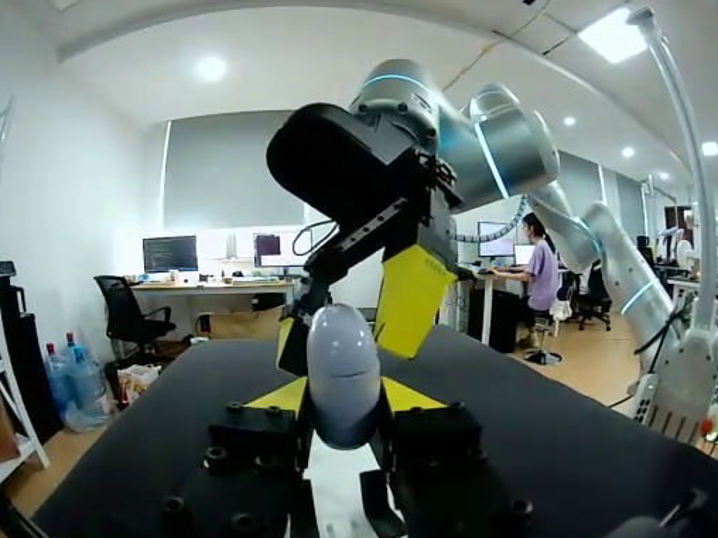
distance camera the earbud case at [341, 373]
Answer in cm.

9.0 cm

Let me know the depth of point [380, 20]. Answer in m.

1.437 m

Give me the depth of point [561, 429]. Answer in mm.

261 mm

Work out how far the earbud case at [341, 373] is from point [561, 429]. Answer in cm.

34.8 cm

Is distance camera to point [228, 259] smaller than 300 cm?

yes

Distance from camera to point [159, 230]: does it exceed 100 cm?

yes

